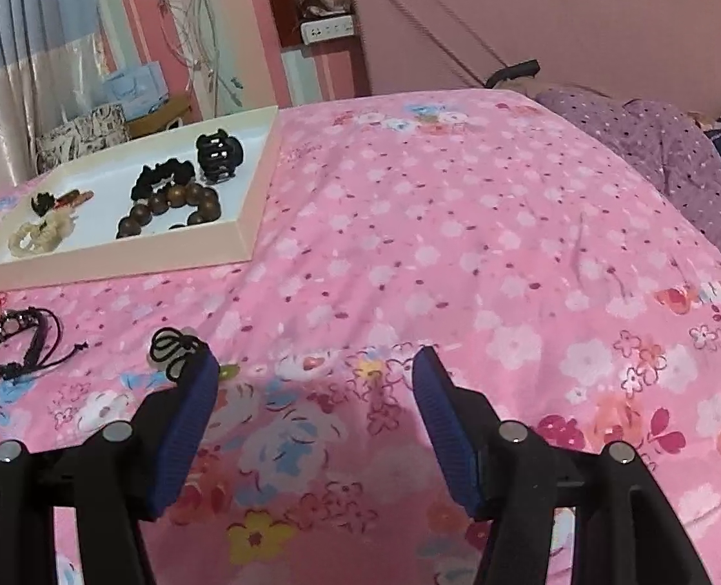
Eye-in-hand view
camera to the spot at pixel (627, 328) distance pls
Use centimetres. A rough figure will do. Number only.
17
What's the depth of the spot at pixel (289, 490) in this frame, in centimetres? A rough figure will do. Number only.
14
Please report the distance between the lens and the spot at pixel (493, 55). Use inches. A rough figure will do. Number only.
34
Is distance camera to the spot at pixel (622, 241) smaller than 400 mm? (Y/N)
Y
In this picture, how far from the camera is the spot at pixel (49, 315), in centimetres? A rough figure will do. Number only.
23
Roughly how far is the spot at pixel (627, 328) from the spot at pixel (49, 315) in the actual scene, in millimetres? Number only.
374
